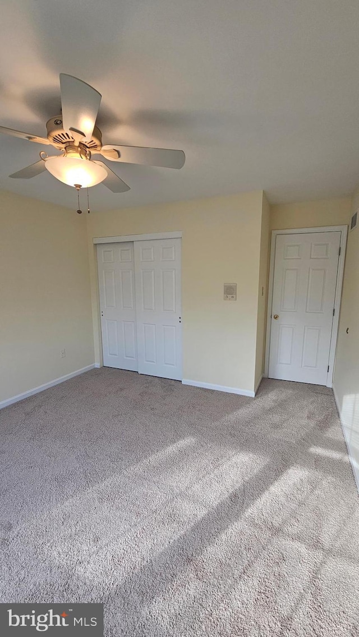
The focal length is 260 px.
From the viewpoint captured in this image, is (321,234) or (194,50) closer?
(194,50)

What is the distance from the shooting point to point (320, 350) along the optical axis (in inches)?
137

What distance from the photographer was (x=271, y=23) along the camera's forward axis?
0.98m

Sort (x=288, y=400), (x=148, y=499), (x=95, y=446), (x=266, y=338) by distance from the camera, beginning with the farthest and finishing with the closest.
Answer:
(x=266, y=338) → (x=288, y=400) → (x=95, y=446) → (x=148, y=499)

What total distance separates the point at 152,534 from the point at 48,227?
137 inches

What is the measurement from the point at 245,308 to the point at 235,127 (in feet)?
6.23

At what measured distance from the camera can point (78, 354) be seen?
4055mm

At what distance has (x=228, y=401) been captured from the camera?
10.4 feet

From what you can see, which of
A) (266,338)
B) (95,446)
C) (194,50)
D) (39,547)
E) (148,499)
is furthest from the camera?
(266,338)

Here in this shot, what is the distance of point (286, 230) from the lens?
3439 millimetres

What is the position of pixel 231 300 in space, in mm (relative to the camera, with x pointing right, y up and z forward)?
(636, 217, 3199)

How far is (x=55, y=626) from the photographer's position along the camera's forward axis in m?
1.13

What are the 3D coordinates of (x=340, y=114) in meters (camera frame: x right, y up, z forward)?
(0.94, 1.19, 1.52)

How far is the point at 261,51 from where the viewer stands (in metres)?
1.10

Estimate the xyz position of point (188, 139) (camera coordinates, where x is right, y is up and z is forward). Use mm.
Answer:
(60, 1230, 1792)

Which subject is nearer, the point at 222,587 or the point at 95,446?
the point at 222,587

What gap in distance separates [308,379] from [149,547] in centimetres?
294

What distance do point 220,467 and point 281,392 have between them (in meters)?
1.64

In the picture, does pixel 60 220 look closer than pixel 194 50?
No

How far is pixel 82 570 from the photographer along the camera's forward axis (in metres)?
1.34

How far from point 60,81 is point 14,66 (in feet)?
1.43

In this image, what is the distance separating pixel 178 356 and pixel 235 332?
93 cm

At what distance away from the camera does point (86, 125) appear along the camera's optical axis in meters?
1.24
